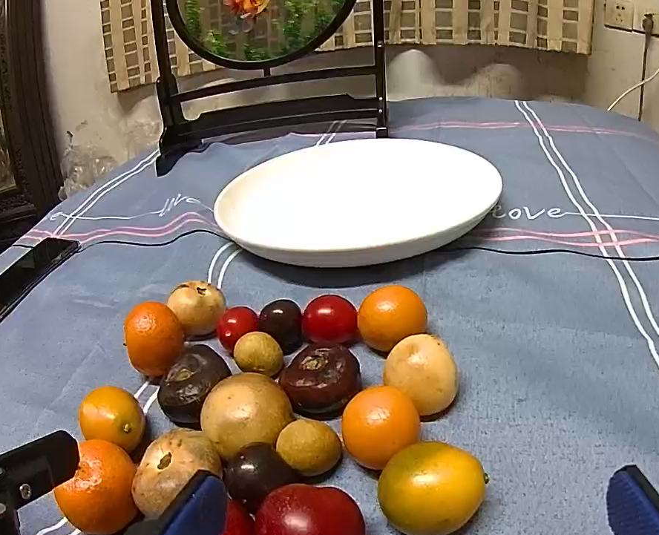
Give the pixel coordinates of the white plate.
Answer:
[463, 206]

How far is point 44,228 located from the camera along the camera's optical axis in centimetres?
53.5

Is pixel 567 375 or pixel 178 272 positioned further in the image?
pixel 178 272

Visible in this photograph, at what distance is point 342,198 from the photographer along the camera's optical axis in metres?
0.444

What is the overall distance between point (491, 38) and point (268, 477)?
3.947ft

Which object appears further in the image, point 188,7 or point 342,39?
point 342,39

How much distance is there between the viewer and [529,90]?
113.7cm

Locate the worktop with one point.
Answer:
(574, 377)

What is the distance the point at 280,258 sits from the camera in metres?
0.329

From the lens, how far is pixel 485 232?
13.96 inches

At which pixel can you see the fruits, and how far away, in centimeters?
[277, 407], 20.1 centimeters

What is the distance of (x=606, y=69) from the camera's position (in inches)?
40.55

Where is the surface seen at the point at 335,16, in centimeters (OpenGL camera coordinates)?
(-0.8, 36.7, -59.7)

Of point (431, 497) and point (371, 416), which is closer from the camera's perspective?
point (431, 497)

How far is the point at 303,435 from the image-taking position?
0.607ft

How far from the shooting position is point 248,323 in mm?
267

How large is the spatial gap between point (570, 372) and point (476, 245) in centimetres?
14.5

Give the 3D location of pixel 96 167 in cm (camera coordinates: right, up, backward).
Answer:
(-88.6, 40.0, -153.6)

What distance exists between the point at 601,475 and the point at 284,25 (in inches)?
26.51

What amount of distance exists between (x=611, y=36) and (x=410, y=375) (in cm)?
127.9
